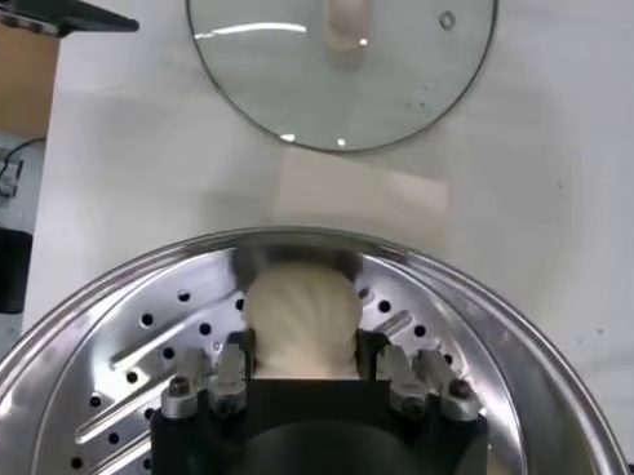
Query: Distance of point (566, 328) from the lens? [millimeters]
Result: 406 mm.
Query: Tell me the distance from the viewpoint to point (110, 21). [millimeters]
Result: 180 mm.
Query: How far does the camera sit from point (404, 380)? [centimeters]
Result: 16.1 cm.
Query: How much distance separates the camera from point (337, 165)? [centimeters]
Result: 38.7 cm.
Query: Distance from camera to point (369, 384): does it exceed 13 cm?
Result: Yes.
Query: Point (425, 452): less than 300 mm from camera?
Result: Yes.
